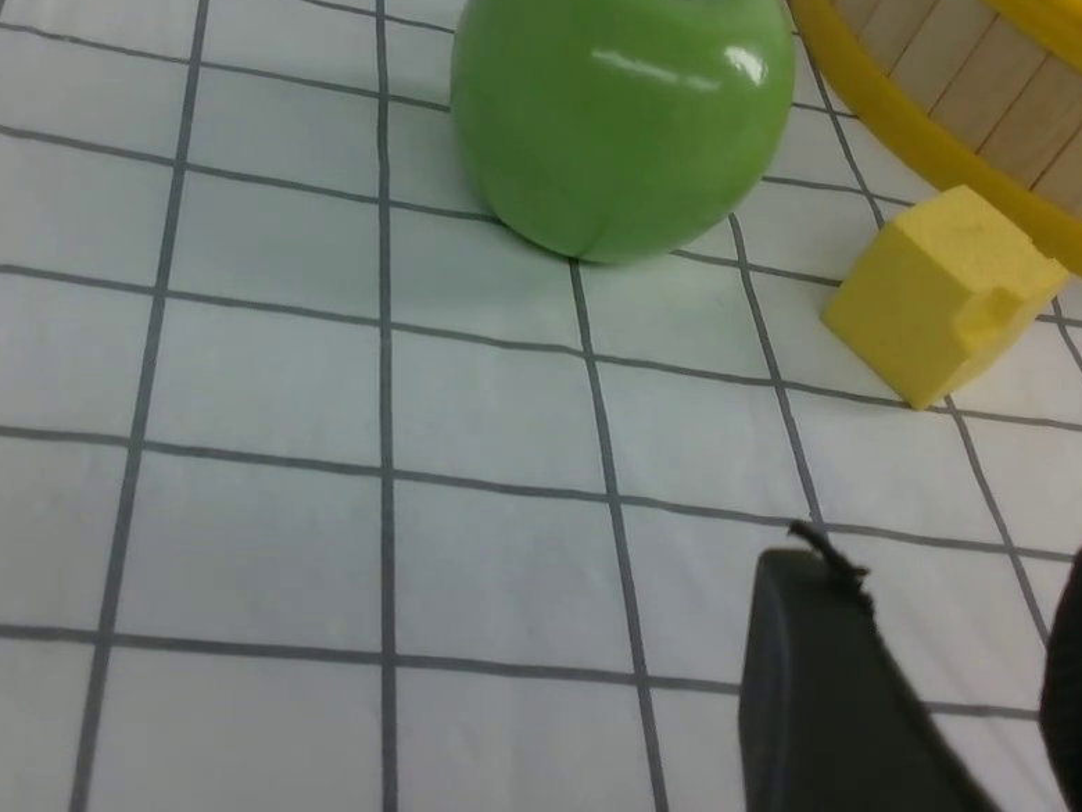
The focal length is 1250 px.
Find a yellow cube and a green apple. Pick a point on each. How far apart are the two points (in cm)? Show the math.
Yellow cube: at (948, 289), depth ~ 28.7 cm
Green apple: at (620, 46), depth ~ 26.3 cm
Difference in the image plane ~ 9.3 cm
Depth difference = 28.7 - 26.3 = 2.4 cm
Distance = sqrt(difference in the image plane**2 + depth difference**2) = sqrt(9.3**2 + 2.4**2) = 9.6 cm
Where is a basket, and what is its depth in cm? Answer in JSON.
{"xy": [1034, 92], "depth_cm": 34.4}
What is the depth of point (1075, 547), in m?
0.29
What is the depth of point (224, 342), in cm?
25.7
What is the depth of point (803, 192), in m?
0.35
